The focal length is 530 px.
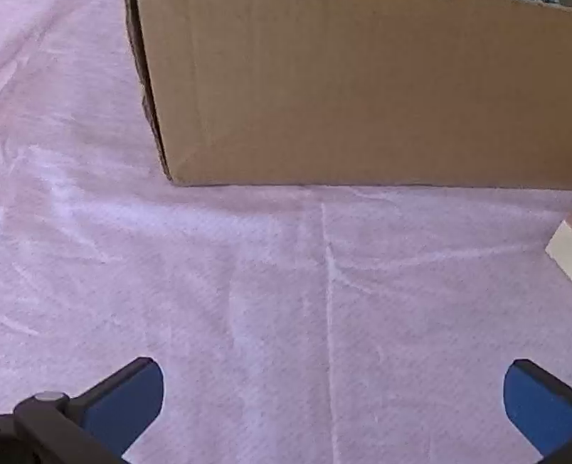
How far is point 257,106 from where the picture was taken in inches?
7.87

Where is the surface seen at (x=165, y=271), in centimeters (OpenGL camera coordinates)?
(-5.0, -1.6, -21.6)

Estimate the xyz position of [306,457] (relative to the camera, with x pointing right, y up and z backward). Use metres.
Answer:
(0.006, -0.078, -0.172)

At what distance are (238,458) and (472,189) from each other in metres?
0.161

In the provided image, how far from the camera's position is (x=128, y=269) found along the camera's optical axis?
216 mm

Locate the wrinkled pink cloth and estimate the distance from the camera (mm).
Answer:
(70, 202), 236 mm

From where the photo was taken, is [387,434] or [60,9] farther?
[60,9]

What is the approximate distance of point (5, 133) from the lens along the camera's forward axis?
10.29 inches

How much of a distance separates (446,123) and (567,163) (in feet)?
0.234

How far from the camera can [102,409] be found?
0.350ft

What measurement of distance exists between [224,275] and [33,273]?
8.6 cm

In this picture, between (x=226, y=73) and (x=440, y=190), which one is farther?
(x=440, y=190)

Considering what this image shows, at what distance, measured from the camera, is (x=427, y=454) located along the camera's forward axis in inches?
6.75

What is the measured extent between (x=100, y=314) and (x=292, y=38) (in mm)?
129

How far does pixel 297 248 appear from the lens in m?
0.222

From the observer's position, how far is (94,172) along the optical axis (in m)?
0.246

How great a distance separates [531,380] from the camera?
116 millimetres

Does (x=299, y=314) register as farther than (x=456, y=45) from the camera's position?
Yes
